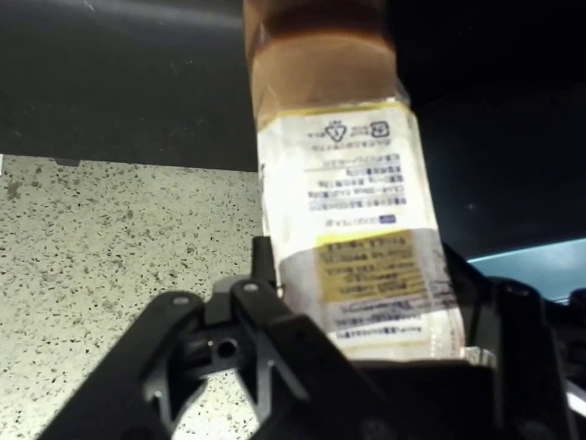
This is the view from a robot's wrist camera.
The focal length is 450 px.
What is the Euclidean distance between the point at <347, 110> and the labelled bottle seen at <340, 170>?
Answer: Approximately 2.1 cm.
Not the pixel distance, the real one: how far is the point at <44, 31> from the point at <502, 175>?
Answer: Approximately 22.5 cm.
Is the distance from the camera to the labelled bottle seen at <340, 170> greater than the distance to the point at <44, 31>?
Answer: No.
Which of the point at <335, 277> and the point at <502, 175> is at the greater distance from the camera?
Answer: The point at <502, 175>.
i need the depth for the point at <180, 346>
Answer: Approximately 10.3 cm.
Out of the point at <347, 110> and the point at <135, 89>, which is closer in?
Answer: The point at <347, 110>.
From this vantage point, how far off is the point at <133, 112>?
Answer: Approximately 27.2 cm.
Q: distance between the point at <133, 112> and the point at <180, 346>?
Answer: Approximately 20.8 cm.
